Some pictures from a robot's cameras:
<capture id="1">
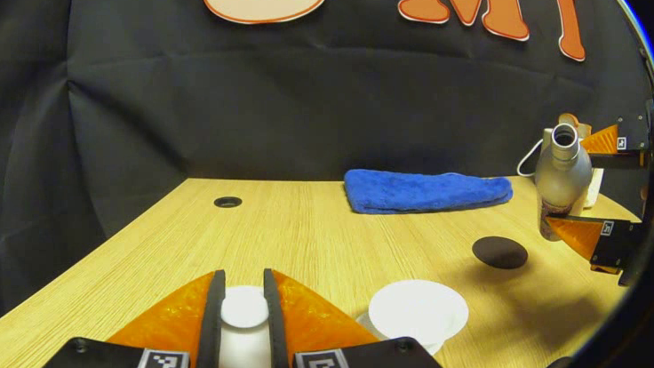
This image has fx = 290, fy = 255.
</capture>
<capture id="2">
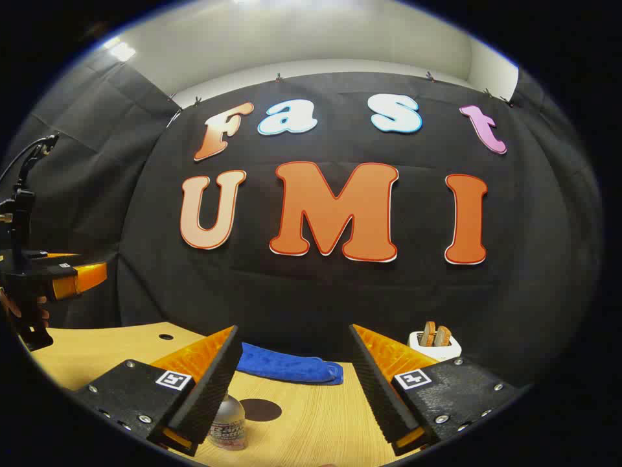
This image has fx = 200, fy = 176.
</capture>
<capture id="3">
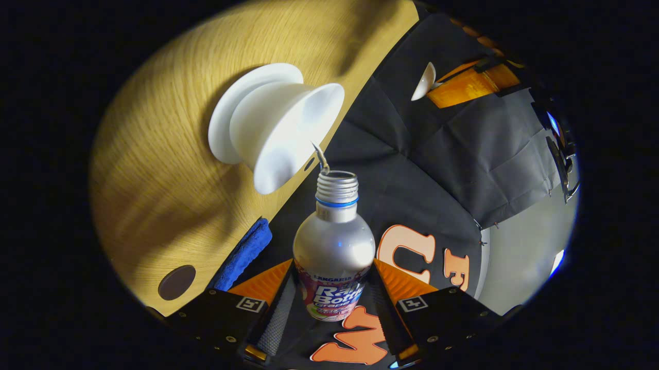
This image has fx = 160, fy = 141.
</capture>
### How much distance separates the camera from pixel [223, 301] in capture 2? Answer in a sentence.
The depth is 20 in.

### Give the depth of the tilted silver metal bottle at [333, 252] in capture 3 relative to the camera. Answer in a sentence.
The depth is 4 in.

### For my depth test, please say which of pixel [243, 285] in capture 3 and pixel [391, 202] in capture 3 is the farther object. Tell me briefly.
Pixel [391, 202] in capture 3, by depth.

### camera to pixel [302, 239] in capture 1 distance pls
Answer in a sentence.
It's roughly 18 in from the lens.

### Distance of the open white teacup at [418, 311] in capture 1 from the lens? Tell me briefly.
About 8 in from the camera.

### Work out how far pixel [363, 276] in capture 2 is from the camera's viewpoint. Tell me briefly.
Looks like 17 in.

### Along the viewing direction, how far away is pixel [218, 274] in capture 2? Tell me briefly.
Looks like 20 in.

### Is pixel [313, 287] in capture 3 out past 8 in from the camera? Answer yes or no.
no

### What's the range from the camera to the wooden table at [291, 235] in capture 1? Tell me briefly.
Looks like 18 in.

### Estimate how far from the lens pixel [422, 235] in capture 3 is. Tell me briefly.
21 in or so.

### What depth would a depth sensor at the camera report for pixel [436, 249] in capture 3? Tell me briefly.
Somewhere near 21 in.

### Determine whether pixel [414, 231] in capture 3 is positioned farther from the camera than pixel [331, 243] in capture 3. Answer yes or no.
yes

